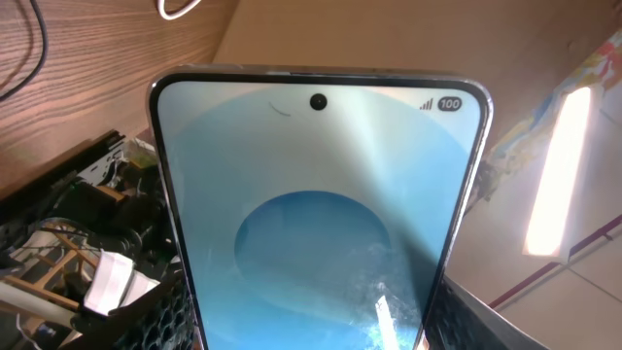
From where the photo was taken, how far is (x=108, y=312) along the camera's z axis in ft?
1.780

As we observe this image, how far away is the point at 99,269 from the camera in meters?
0.497

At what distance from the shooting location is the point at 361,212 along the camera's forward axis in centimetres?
7.7

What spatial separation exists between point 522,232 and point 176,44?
2.307 meters

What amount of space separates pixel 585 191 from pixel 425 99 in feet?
7.691

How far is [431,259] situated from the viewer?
0.083 metres

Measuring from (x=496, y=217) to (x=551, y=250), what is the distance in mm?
726

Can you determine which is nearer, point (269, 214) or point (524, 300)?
point (269, 214)

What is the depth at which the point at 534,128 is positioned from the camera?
6.932 ft

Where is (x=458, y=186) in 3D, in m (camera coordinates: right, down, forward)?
(0.034, 0.002, 0.074)

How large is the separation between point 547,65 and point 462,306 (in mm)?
928

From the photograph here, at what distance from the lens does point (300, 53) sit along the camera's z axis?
0.818 m

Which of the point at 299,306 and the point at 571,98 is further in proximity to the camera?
the point at 571,98

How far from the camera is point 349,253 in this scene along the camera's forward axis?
0.270 feet

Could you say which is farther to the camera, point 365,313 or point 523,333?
point 365,313

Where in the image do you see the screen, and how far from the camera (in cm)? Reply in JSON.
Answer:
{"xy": [316, 224], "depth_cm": 7.9}

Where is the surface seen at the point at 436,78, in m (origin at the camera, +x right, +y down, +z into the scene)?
(0.026, -0.020, 0.064)

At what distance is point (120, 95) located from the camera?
501mm
